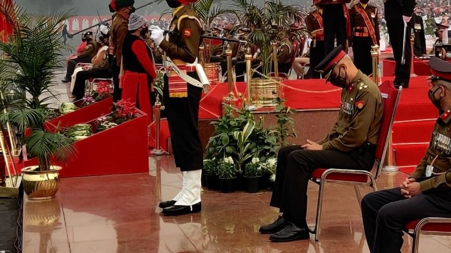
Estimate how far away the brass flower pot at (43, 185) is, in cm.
712.1
